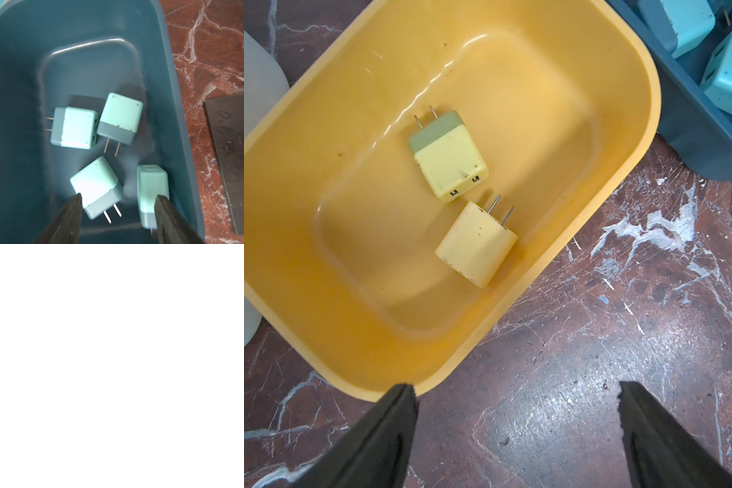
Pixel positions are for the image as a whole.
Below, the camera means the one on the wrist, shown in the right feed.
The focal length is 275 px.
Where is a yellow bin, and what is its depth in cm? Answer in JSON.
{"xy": [295, 168], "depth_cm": 17.6}
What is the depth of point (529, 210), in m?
0.21
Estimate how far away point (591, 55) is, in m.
0.18
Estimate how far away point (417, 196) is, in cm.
21.0
